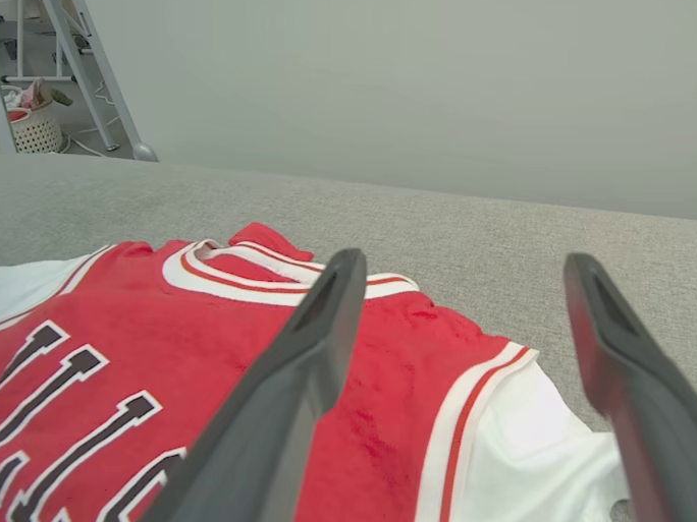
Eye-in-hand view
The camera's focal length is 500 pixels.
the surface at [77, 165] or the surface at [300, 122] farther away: the surface at [300, 122]
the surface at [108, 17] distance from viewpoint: 77.0 centimeters
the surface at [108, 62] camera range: 82.5 centimeters
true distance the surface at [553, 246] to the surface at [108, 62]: 77.0 centimeters
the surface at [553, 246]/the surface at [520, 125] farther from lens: the surface at [520, 125]
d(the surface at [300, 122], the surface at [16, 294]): 42.7 centimeters
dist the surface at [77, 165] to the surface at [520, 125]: 47.8 centimeters
